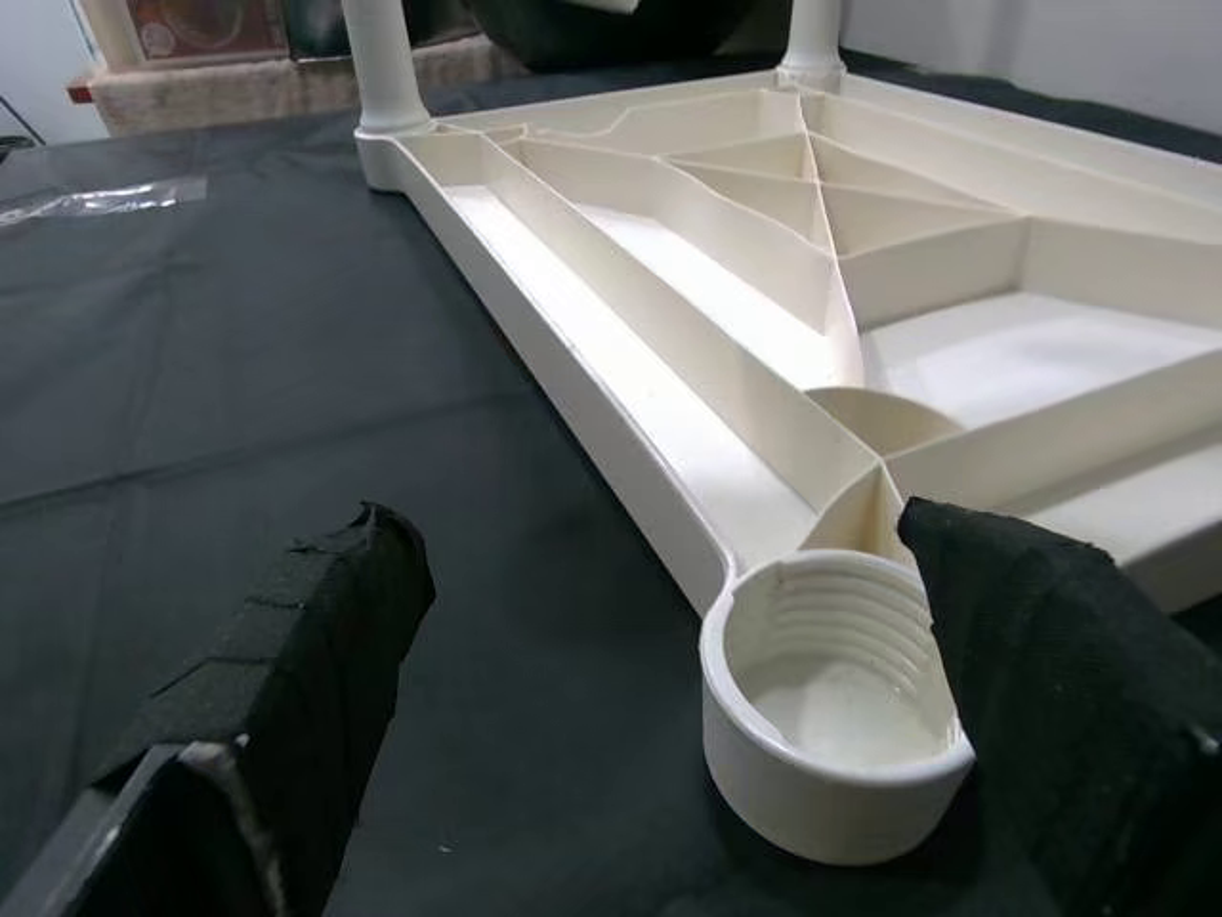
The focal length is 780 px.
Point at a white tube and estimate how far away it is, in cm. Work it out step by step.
Position in the image: (392, 106)
Edges: (355, 69), (412, 61)
Apparent span = √((412 - 355)² + (69 - 61)²) = 58 px
Physical span ≈ 3.6 cm
Depth = focal length · physical span / apparent span = 780 · 3.6 / 58 = 48.4 cm
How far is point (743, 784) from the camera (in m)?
0.154
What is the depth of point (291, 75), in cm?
102.1
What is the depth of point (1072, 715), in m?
0.072
